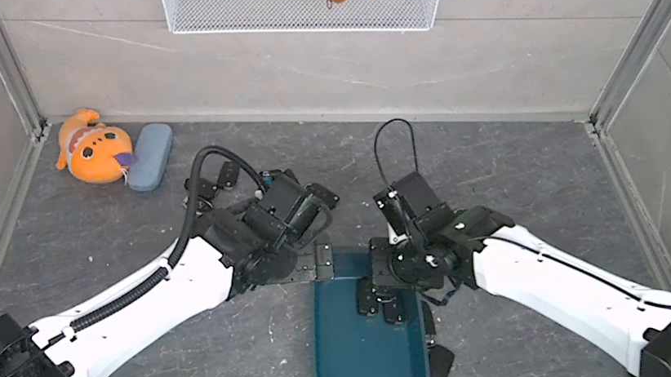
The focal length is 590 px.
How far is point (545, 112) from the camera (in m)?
1.265
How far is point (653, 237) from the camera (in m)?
1.112
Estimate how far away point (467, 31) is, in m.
1.106
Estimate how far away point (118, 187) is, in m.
1.106
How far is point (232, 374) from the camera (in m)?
0.894
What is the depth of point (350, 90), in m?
1.224
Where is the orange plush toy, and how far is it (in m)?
(92, 150), 1.070 m
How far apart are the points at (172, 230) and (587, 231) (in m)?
0.744
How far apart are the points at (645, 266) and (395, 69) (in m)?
0.565
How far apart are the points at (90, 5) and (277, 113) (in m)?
0.423
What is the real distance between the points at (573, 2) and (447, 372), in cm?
68.1
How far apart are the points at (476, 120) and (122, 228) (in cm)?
74.1
